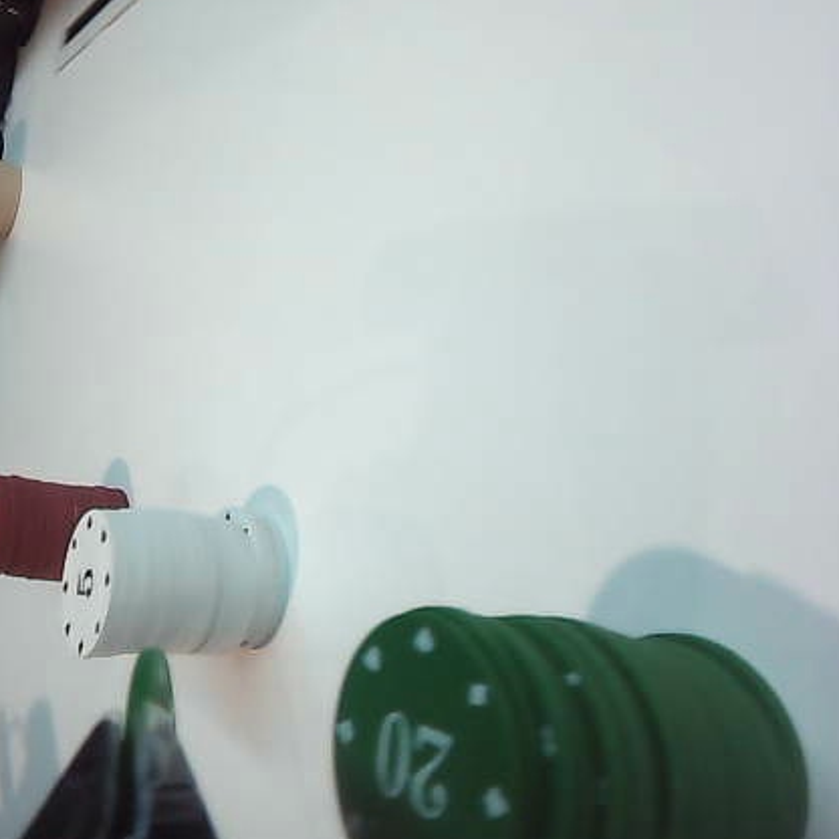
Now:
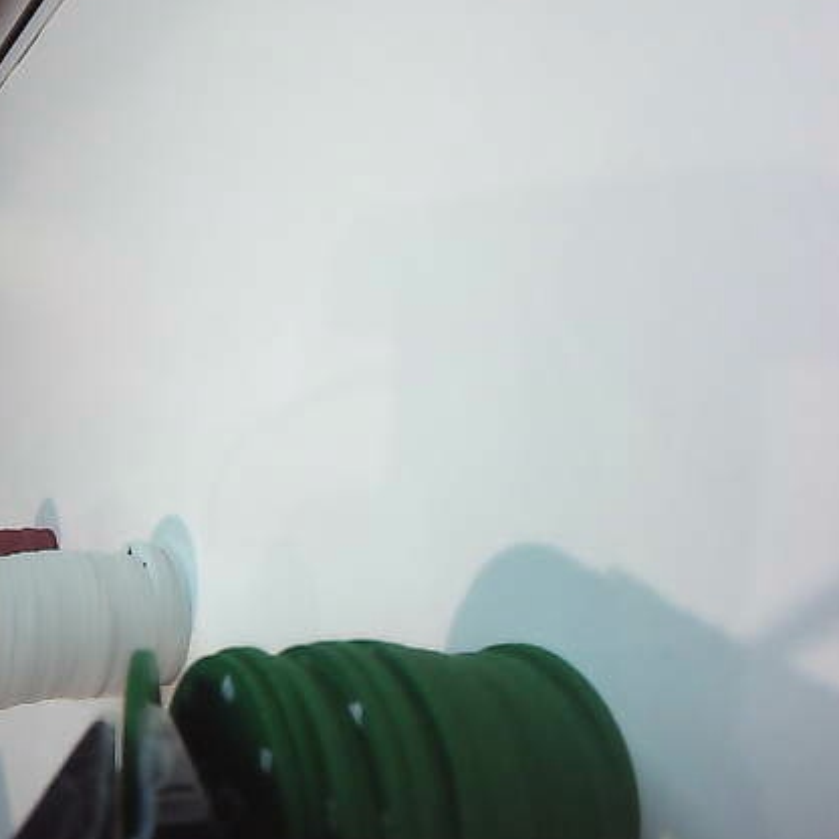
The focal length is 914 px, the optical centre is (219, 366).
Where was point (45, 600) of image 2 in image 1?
[158, 554]
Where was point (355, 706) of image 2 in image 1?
[573, 673]
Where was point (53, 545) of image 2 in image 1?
[123, 504]
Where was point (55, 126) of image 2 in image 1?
[147, 90]
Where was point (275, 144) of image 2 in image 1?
[420, 128]
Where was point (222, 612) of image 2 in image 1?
[323, 581]
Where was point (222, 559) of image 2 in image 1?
[330, 531]
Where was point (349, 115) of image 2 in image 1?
[515, 107]
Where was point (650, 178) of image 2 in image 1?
out of view
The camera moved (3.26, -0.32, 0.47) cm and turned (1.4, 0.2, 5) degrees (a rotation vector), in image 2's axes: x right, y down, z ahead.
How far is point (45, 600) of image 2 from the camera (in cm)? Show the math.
Same point in image 1: (158, 554)
Lens distortion: small
Corrected for the turn = (158, 554) rotated by (-1.4, -0.2, -5) degrees = (172, 582)
Shift in x = 172 − 45 = 127 px
Pixels from centre = 172 − 219 = -47 px
Depth = (focal length × move right − pixels from centre × move ahead) ÷ shift = (914 × 3.26 − (-47) × 0.47) ÷ 127 = (2979.64 − (-22.09)) ÷ 127 = 3001.73 ÷ 127 = 23.6 cm
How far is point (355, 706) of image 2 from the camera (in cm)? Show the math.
Same point in image 1: (573, 673)
Lens distortion: small
Corrected for the turn = (573, 673) rotated by (-1.4, -0.2, -5) degrees = (599, 665)
Shift in x = 599 − 355 = 244 px
Pixels from centre = 599 − 219 = 380 px
Depth = (focal length × move right − pixels from centre × move ahead) ÷ shift = (914 × 3.26 − 380 × 0.47) ÷ 244 = (2979.64 − 178.6) ÷ 244 = 2801.04 ÷ 244 = 11.5 cm
